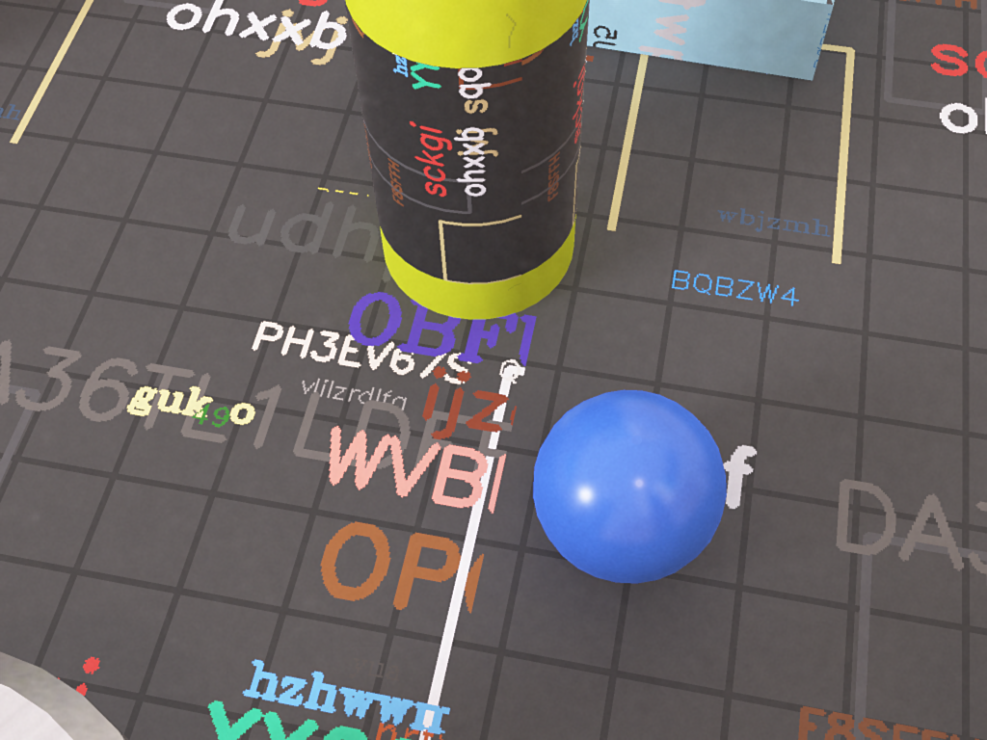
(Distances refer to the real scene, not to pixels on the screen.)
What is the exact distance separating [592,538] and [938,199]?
0.15m

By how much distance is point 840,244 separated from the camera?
313 millimetres

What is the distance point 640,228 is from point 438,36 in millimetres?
106

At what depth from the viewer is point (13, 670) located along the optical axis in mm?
147

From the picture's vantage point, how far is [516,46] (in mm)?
229

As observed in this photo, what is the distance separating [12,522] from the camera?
0.28 m

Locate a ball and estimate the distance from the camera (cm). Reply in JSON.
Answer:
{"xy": [629, 487], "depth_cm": 23.6}

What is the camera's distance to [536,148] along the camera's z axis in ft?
0.84

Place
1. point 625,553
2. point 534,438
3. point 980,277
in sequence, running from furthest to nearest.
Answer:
1. point 980,277
2. point 534,438
3. point 625,553

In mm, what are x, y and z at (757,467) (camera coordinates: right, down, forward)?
(60, 22, 280)

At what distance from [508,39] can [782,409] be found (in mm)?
113

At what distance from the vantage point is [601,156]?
0.33 metres

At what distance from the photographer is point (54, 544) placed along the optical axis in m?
0.27

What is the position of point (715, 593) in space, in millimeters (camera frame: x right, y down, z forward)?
(48, 48, 264)

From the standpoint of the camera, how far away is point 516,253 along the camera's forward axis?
0.28 meters

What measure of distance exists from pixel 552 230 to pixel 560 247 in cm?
1.0

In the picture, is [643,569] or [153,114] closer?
[643,569]

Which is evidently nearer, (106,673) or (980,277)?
(106,673)
